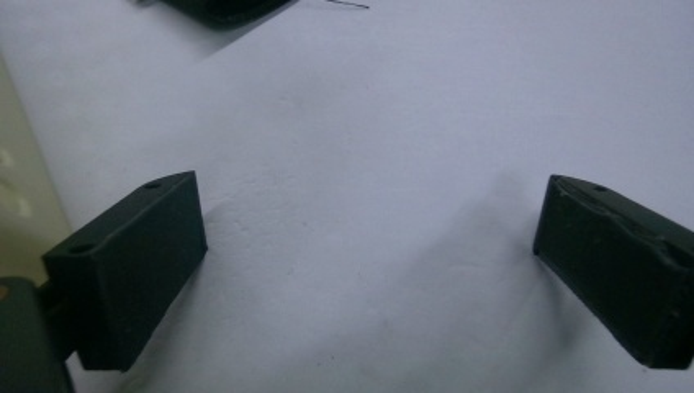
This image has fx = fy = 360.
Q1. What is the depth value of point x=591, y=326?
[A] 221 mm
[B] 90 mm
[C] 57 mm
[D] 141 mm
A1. B

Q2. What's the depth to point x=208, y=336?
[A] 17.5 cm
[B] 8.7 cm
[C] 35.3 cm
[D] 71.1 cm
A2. B

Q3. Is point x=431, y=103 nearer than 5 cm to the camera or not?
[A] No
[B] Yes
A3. A

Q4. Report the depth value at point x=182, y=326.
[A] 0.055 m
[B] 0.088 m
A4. B

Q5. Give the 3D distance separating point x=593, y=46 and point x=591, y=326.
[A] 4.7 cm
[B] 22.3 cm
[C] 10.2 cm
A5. C

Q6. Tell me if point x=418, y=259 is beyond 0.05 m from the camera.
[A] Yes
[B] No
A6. A

